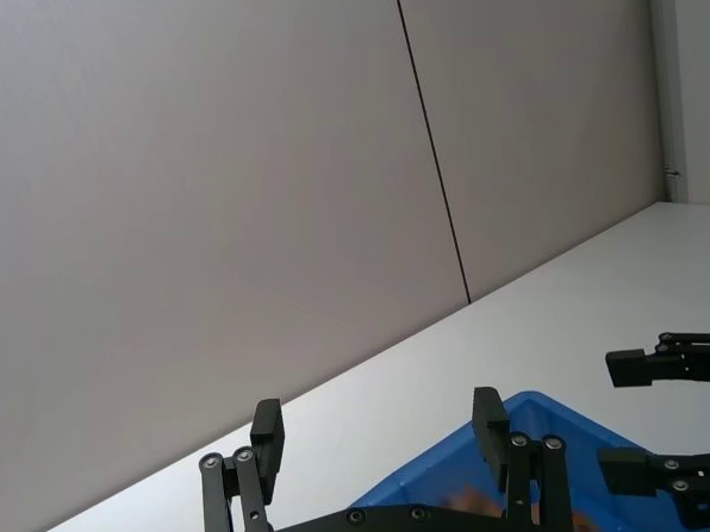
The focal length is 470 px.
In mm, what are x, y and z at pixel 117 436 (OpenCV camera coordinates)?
(-241, 173, 476)

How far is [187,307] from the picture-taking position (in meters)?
0.488

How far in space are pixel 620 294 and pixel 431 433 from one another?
307mm

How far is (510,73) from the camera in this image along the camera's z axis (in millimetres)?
618

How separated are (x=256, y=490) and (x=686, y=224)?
0.764m

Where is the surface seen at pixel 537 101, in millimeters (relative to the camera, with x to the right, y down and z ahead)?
(255, -229, 646)

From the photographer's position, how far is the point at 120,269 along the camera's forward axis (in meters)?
0.452

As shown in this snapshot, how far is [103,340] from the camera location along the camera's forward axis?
17.88 inches

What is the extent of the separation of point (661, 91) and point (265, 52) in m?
0.617

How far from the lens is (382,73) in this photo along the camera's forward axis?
541 millimetres

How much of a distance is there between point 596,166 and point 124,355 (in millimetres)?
694

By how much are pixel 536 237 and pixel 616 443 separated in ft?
1.463

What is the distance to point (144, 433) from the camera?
489 mm

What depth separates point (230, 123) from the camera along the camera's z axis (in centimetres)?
47.7

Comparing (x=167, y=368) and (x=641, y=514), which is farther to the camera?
(x=167, y=368)

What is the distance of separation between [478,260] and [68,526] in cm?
55.2

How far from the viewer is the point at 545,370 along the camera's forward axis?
479 mm

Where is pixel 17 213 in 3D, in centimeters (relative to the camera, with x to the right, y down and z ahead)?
(-29.9, -4.6, 40.8)

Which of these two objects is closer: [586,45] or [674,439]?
[674,439]

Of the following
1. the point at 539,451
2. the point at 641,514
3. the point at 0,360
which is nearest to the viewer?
the point at 539,451

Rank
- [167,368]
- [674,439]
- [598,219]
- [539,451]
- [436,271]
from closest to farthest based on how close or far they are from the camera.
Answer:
1. [539,451]
2. [674,439]
3. [167,368]
4. [436,271]
5. [598,219]

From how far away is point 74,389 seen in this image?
0.450 meters

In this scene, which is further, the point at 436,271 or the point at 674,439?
the point at 436,271
